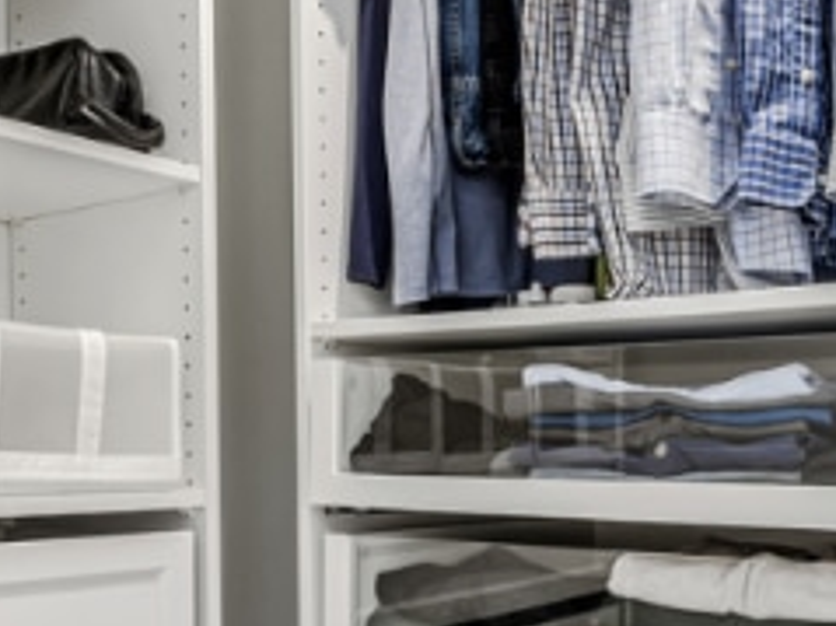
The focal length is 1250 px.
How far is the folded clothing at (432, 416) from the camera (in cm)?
128.4
